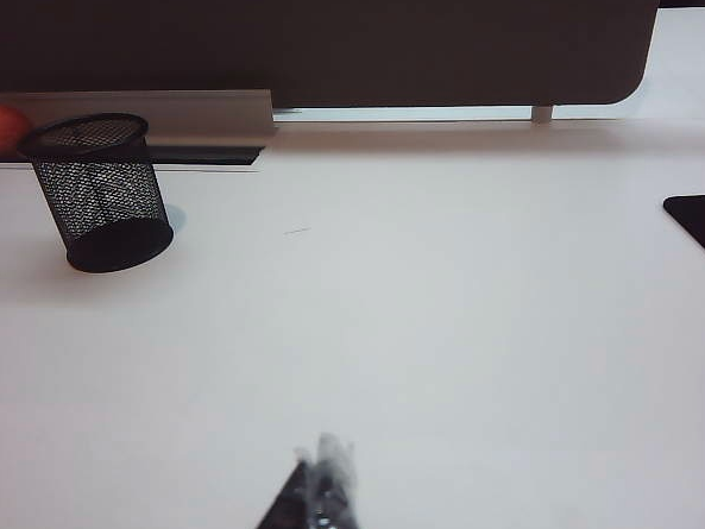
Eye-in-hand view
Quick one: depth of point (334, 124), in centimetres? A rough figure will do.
It's 69 cm away.
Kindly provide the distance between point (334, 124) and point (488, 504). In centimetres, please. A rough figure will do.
I'd say 54 cm.
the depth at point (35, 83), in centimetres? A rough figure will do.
It's roughly 72 cm from the lens.
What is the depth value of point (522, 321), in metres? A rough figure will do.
Maybe 0.35 m.
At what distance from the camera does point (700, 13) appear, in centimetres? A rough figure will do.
I'd say 113 cm.
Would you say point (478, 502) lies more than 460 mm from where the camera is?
no
